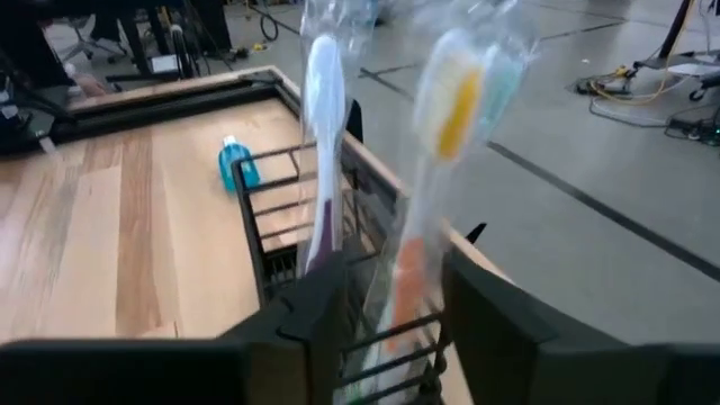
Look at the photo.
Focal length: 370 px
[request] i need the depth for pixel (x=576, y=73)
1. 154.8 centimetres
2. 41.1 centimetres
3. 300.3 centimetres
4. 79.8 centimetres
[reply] 3
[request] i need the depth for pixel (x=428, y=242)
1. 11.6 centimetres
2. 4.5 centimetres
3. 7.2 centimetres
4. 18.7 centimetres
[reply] 1
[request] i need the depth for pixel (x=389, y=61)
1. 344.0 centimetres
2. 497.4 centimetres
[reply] 1
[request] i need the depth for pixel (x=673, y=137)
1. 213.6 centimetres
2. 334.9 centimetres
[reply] 1
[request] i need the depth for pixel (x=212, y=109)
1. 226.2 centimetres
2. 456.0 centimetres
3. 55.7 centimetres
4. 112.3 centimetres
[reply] 3
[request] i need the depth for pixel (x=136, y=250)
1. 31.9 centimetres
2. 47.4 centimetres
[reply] 1
